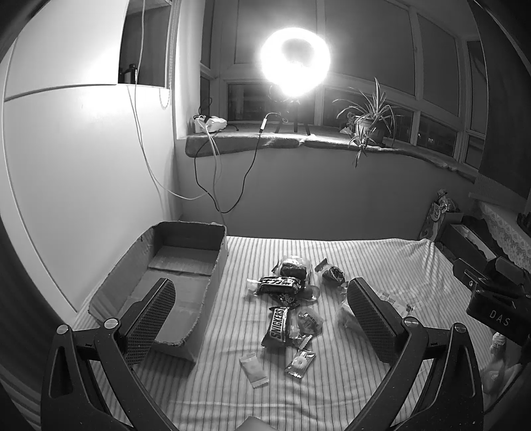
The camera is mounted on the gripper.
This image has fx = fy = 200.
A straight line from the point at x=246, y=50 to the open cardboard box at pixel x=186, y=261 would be one thousand four hundred thirty-three millimetres long.
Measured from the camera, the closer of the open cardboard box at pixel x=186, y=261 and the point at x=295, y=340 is the point at x=295, y=340.
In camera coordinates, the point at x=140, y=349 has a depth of sixty-three millimetres.
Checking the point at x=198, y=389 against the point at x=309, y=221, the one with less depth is the point at x=198, y=389.
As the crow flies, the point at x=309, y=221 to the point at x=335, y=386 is six hundred eighty millimetres.
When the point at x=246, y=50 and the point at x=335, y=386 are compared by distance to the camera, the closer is the point at x=335, y=386.
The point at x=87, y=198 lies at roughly three hundred one millimetres from the camera.
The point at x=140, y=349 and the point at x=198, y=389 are one hundred ninety-four millimetres apart.
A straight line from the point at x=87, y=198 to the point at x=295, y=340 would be four hundred fifty-five millimetres long.
